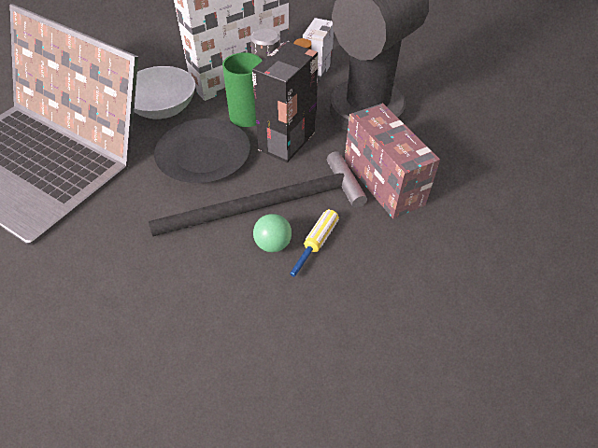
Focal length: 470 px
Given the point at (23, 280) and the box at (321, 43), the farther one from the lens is the box at (321, 43).
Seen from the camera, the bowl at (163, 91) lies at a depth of 95 cm.
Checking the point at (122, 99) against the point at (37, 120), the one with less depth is the point at (122, 99).
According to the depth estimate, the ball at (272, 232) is 67 cm from the camera.
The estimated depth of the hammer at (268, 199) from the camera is 75 cm.
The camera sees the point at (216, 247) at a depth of 72 cm.
